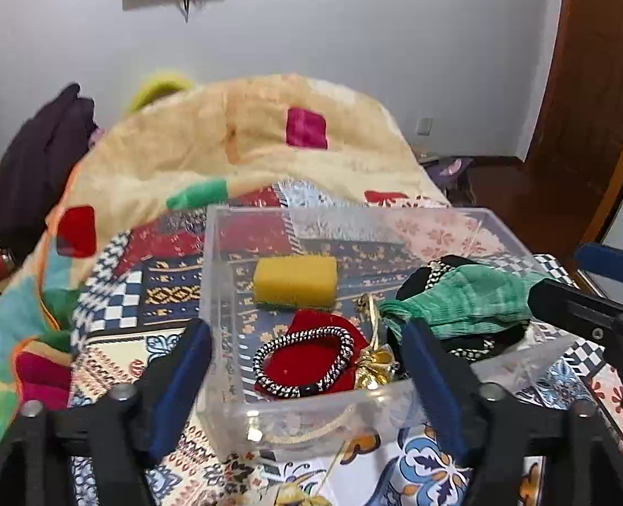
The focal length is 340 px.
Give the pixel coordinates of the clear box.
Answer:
(220, 317)

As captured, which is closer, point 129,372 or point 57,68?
point 129,372

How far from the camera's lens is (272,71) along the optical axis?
1.301 m

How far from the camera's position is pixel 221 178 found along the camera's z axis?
495 mm

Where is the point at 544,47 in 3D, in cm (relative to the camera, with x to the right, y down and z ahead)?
(148.2, -126.9, 148.0)

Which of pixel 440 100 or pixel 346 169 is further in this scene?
pixel 440 100

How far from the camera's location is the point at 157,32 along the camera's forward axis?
1041 mm

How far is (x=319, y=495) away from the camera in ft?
0.531

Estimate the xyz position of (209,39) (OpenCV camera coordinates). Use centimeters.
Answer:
(-41.3, -85.3, 113.3)

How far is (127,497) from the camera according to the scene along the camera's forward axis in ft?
0.139

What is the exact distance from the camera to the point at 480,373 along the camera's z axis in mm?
156

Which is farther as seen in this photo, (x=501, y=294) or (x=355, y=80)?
(x=355, y=80)

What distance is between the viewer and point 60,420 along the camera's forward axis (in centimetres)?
6.0

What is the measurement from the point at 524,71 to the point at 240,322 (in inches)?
88.27

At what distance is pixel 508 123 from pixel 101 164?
220.9 cm

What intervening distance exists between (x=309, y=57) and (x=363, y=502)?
1.509 metres

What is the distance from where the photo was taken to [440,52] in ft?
4.642

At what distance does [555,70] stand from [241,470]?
2389mm
